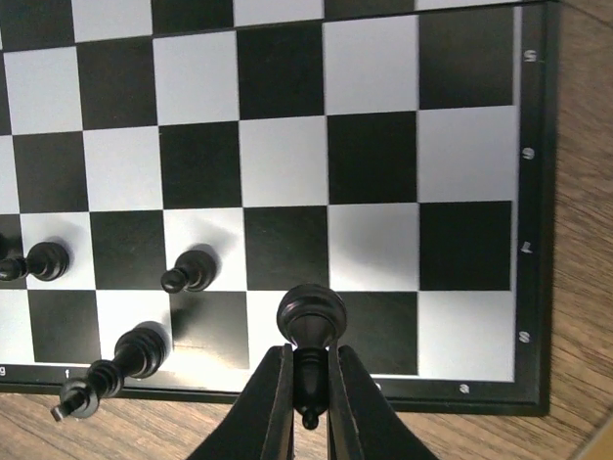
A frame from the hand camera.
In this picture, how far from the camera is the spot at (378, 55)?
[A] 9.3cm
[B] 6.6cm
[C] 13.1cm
[C]
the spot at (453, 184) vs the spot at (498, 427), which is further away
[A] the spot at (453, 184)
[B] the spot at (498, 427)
[B]
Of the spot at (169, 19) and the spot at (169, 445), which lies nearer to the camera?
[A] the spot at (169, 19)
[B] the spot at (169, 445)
[A]
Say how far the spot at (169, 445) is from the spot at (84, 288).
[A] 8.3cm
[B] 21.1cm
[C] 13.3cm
[A]
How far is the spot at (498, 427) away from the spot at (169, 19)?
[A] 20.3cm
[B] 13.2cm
[A]
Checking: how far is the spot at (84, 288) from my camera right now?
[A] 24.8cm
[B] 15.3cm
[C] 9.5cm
[B]
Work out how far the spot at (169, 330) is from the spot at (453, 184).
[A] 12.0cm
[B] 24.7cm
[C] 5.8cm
[A]
